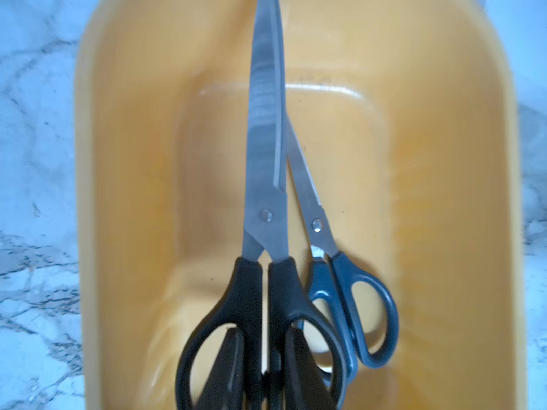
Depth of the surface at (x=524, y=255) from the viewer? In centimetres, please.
18.2

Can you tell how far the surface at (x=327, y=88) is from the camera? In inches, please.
5.9

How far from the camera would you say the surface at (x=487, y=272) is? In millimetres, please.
109

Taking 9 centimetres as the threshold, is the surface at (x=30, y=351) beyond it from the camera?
Yes

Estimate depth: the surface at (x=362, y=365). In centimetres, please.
15.4

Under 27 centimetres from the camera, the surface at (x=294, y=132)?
Yes

